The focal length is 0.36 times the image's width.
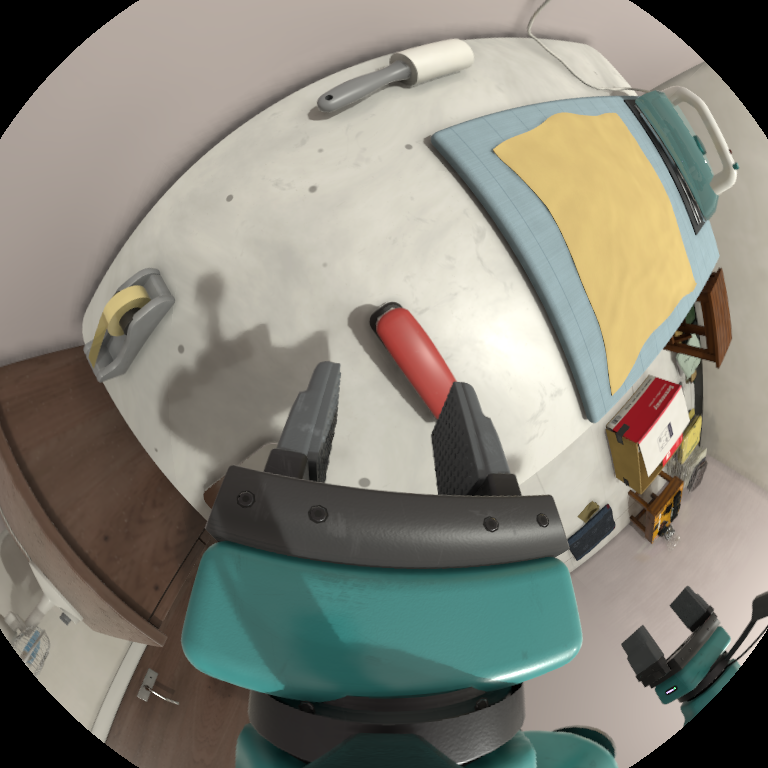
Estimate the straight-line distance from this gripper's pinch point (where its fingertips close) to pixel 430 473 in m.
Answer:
0.221

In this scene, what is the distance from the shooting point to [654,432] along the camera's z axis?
907 mm

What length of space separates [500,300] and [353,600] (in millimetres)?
298

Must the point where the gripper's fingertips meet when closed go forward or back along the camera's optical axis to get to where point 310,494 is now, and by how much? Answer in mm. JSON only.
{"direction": "back", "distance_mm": 71}

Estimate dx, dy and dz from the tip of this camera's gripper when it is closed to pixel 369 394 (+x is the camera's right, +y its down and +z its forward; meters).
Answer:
(-0.019, 0.002, 0.160)

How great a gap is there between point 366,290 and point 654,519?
7.332 feet

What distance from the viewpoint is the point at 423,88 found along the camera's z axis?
198mm

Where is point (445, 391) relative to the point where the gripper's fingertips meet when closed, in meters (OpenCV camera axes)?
(0.051, -0.003, 0.107)

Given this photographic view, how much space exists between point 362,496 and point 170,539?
1.503ft

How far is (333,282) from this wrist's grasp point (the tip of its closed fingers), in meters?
0.179

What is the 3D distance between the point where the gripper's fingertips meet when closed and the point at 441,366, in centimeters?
11.2

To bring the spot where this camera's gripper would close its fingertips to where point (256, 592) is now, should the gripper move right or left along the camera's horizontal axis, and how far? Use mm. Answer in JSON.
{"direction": "left", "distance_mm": 28}

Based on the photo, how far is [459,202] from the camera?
0.800ft

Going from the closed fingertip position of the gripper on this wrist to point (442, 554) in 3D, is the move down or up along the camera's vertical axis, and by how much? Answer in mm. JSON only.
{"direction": "down", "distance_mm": 30}

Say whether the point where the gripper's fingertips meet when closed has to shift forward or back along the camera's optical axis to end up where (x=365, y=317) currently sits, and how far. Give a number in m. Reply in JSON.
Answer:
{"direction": "forward", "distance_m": 0.140}

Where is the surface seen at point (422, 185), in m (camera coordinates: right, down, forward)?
(0.041, -0.212, 0.238)

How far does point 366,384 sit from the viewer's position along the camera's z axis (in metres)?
0.289

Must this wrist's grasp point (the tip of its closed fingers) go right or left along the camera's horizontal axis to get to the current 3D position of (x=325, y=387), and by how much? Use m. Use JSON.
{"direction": "left", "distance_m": 0.025}

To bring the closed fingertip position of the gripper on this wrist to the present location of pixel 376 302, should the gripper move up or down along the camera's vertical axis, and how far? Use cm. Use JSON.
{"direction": "up", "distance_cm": 9.1}

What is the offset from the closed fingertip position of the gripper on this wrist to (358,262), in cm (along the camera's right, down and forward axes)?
(-2.9, -13.1, 12.6)
